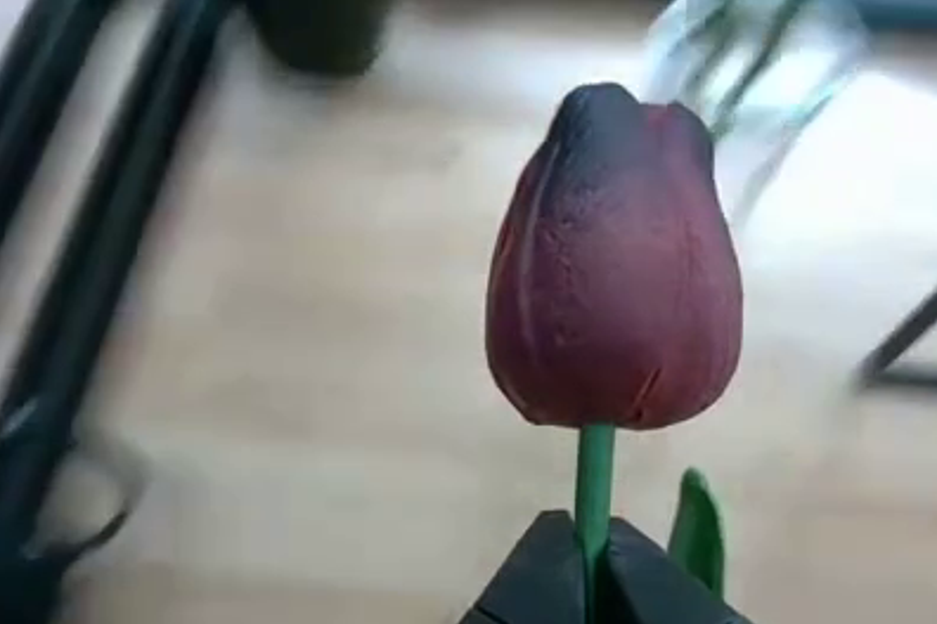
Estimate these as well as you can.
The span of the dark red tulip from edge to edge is 30 millimeters.
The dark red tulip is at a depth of 92 millimeters.
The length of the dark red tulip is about 43 millimeters.
